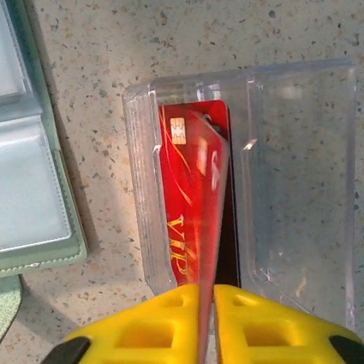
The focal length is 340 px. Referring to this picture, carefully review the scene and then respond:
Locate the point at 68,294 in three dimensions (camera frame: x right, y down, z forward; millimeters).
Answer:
(-61, 61, 187)

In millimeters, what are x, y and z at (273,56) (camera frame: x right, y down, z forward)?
(45, -61, 160)

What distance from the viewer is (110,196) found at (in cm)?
17.5

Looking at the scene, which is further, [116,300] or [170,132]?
[116,300]

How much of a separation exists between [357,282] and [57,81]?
0.192 meters

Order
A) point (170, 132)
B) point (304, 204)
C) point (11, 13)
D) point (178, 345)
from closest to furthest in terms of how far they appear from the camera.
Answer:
point (178, 345)
point (170, 132)
point (11, 13)
point (304, 204)

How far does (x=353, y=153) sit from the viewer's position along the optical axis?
169 millimetres

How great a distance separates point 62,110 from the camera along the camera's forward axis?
166mm

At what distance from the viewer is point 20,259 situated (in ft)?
0.575

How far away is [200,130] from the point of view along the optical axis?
0.120 meters

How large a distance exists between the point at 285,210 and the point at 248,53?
0.082 meters

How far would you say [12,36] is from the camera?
150 mm

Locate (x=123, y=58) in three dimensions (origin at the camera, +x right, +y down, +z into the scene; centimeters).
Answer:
(-2.8, -5.9, 16.1)

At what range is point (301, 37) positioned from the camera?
15.8 centimetres

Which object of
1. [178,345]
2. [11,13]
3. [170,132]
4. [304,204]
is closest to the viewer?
[178,345]

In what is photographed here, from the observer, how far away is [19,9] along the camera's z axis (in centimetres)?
15.5

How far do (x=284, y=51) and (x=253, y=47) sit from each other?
0.016 metres

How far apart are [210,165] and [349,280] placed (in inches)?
4.96

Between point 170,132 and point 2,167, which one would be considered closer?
point 170,132

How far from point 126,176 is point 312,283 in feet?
0.390

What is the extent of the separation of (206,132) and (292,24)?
84 millimetres

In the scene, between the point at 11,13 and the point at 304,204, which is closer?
the point at 11,13

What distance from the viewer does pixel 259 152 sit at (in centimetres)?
17.0
